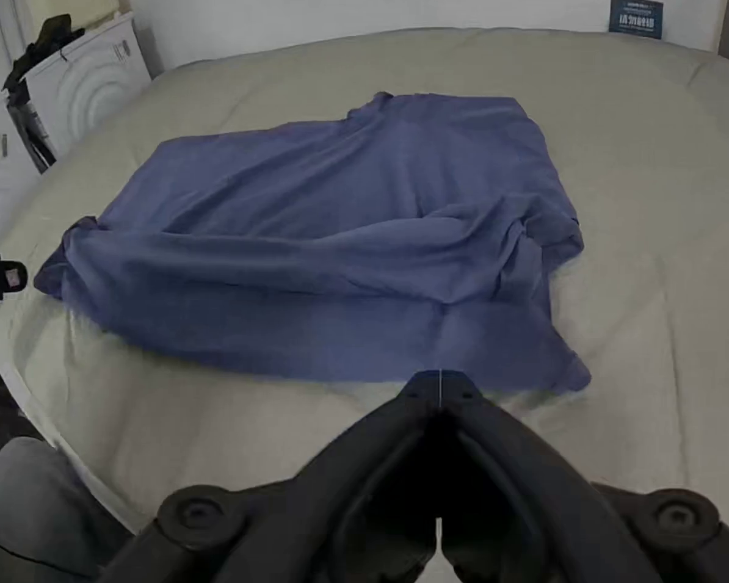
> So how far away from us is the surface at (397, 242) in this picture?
I'd estimate 251 mm.
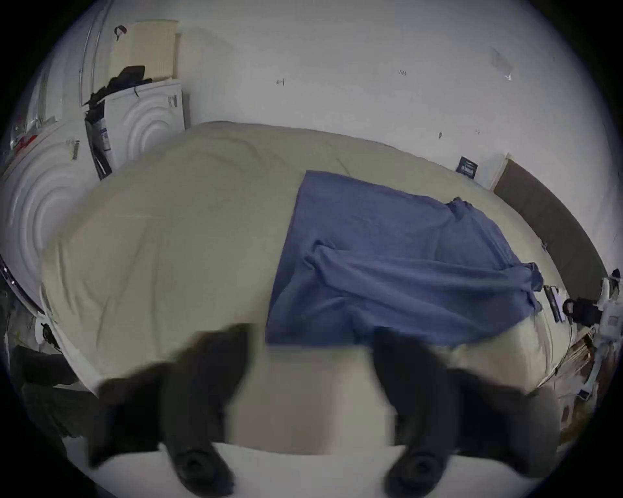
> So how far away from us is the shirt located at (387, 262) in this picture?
I'd estimate 231 mm.
